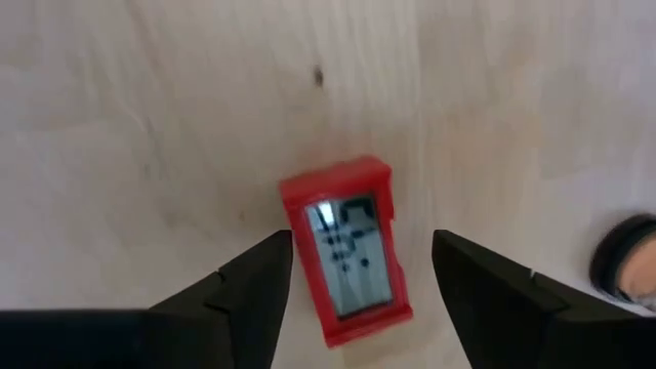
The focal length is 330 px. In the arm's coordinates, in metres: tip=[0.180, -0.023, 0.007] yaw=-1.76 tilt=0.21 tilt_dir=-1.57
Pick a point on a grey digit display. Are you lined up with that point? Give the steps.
Grey digit display: at (342, 218)
Spot straight below the gripper: (360, 238)
Gap right in the image ≈ -0.007 m
Gap up in the image ≈ 0.008 m
Image right, in the arm's axes = (cos(yaw), sin(yaw)) = (cos(-1.76), sin(-1.76)) = (-0.188, -0.982)
Image up, in the arm's axes = (-sin(yaw), cos(yaw)) = (0.982, -0.188)
Move = gap right * image right + gap up * image up = -0.007 * (-0.188, -0.982) + 0.008 * (0.982, -0.188) = (0.009, 0.005) m
Goal = tip + move = (0.180, -0.023) + (0.009, 0.005) = (0.189, -0.018) m
Length of the move = sqrt(0.009^2 + 0.005^2) = 0.010 m
Lined up (within 0.02 m)? 0.010 < 0.02, so yes
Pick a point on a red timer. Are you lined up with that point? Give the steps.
Red timer: at (338, 196)
Spot straight below the gripper: (360, 238)
Gap right in the image ≈ -0.008 m
Gap up in the image ≈ 0.016 m
Image right, in the arm's axes = (cos(yaw), sin(yaw)) = (cos(-1.76), sin(-1.76)) = (-0.188, -0.982)
Image up, in the arm's axes = (-sin(yaw), cos(yaw)) = (0.982, -0.188)
Move = gap right * image right + gap up * image up = -0.008 * (-0.188, -0.982) + 0.016 * (0.982, -0.188) = (0.017, 0.005) m
Goal = tip + move = (0.180, -0.023) + (0.017, 0.005) = (0.197, -0.018) m
Length of the move = sqrt(0.017^2 + 0.005^2) = 0.018 m
Lined up (within 0.02 m)? 0.018 < 0.02, so yes
